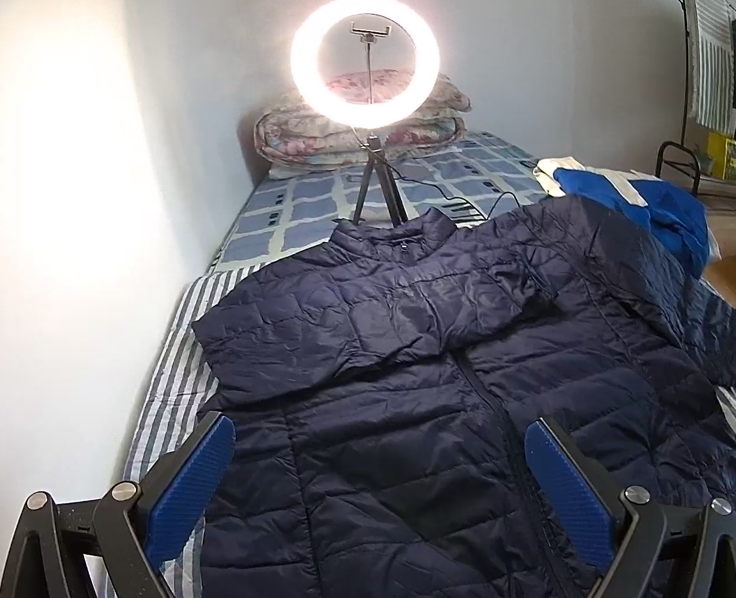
- the surface at (354, 518) depth (from camera): 23.2 centimetres
- larger camera distance the surface at (223, 108) or the surface at (398, 66): the surface at (398, 66)
- viewer distance to the surface at (192, 258): 61.0 centimetres
- farther from camera (the surface at (615, 363) vs the surface at (608, 307)): the surface at (608, 307)
- camera depth of the surface at (346, 526): 22.7 centimetres
- Euclidean distance the surface at (398, 66) to the surface at (346, 526): 154.3 centimetres
- est. distance the surface at (354, 518) to the surface at (192, 258): 55.0 centimetres
